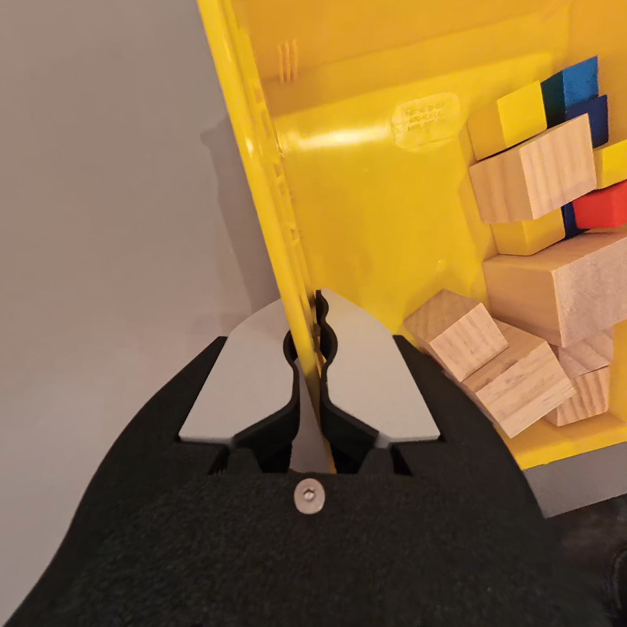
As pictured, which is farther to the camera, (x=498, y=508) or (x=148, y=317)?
(x=148, y=317)

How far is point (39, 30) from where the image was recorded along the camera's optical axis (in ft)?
0.443

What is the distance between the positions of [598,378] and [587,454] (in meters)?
0.144

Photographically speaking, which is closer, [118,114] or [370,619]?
[370,619]

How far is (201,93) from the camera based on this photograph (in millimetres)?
149

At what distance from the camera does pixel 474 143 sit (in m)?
0.164

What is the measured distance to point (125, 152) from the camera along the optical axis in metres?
0.154

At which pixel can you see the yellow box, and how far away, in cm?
(373, 220), 17.6 cm

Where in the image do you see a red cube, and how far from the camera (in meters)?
(600, 210), 0.149 meters

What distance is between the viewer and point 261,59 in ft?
0.436

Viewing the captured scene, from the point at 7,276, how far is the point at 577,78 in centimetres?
35.2

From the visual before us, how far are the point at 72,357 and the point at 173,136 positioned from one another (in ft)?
0.534

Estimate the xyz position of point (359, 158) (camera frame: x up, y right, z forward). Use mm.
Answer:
(97, 28, 164)

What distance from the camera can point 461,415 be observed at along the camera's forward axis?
68 mm

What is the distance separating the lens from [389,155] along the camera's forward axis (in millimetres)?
165

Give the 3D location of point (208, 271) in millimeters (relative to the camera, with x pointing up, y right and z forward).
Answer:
(28, -71, 177)

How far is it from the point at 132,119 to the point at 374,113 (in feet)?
0.460

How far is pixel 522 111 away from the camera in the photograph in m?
0.142

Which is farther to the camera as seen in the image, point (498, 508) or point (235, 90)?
point (235, 90)
